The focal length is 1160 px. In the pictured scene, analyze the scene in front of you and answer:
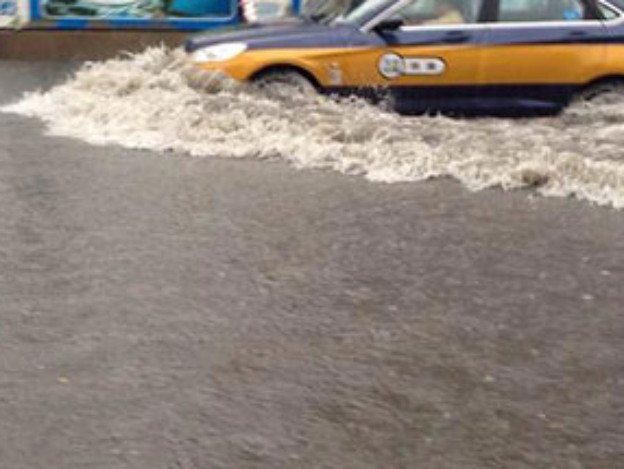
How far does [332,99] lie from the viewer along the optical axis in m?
10.1

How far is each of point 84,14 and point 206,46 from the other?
6.66 meters

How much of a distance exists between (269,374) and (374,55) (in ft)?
19.8

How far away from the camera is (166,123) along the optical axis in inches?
386

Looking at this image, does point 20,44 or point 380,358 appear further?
point 20,44

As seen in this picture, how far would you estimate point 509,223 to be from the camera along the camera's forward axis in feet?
23.4

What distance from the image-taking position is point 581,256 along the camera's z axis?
6371 mm

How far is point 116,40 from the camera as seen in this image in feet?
54.1

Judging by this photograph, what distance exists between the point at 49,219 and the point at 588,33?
5662 millimetres

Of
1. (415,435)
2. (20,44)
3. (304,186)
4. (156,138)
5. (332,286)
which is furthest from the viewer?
(20,44)

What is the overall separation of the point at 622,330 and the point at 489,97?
5.57 metres

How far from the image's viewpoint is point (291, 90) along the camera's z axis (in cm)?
1010

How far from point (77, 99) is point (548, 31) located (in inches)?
182

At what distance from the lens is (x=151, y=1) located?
16.6 meters

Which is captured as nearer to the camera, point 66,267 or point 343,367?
point 343,367

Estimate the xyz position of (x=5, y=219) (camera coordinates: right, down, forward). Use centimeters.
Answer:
(-184, -9, 695)

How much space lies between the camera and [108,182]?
26.4 feet

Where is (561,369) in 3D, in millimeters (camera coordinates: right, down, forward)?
(995, 537, 4639)

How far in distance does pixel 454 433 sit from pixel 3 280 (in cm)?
263

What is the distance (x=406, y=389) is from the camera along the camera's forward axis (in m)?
4.40

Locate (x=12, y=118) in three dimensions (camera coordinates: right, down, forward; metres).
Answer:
(-2.84, -1.09, 10.89)

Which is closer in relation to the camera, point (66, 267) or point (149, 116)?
point (66, 267)

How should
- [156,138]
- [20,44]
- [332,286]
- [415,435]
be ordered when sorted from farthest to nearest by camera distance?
[20,44] > [156,138] > [332,286] > [415,435]
